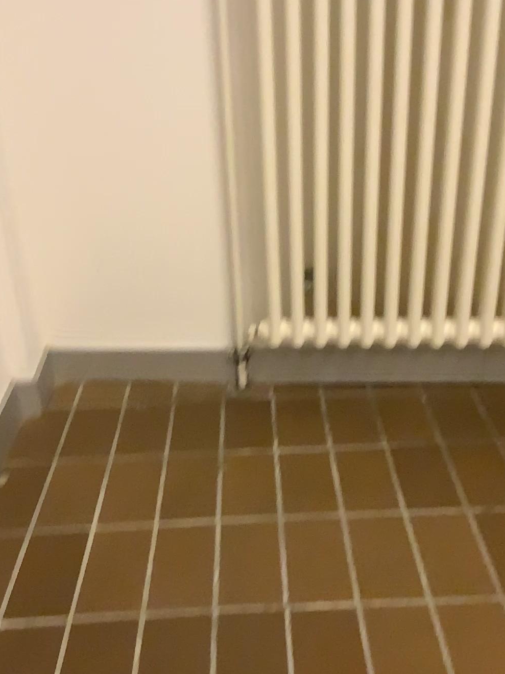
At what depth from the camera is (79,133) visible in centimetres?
162

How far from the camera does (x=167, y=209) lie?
1.66m

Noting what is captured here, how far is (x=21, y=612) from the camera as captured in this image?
3.83ft

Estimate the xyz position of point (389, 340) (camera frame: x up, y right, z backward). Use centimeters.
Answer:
(-1, 27, -164)

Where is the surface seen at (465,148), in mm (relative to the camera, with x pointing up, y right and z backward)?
(335, 381, -1485)

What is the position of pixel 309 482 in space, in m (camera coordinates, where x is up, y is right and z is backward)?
(-0.26, 0.10, -1.43)

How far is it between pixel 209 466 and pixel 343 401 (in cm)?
35

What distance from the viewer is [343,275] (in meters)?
1.61

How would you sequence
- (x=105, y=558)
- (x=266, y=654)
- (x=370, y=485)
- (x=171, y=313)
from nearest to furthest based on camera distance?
(x=266, y=654), (x=105, y=558), (x=370, y=485), (x=171, y=313)

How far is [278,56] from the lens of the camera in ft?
4.78

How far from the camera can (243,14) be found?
1.49 meters

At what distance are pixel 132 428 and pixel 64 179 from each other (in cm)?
51

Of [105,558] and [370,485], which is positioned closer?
[105,558]

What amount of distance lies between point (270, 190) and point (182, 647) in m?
0.87

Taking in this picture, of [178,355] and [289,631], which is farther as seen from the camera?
[178,355]

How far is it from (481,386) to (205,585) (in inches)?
31.5

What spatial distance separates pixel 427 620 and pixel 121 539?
50cm

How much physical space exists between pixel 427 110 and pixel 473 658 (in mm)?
920

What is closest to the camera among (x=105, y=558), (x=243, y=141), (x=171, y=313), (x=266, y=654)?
(x=266, y=654)

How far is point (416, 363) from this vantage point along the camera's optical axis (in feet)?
5.64

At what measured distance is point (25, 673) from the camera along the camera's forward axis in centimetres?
107

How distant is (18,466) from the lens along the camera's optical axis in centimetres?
150

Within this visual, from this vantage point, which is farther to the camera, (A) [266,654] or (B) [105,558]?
(B) [105,558]
